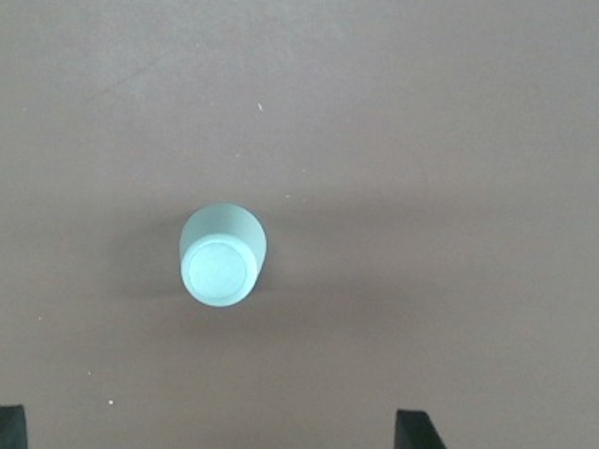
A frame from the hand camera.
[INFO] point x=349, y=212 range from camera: 0.547 metres
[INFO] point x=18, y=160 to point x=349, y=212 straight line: 0.287 metres
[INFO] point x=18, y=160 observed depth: 0.515 metres
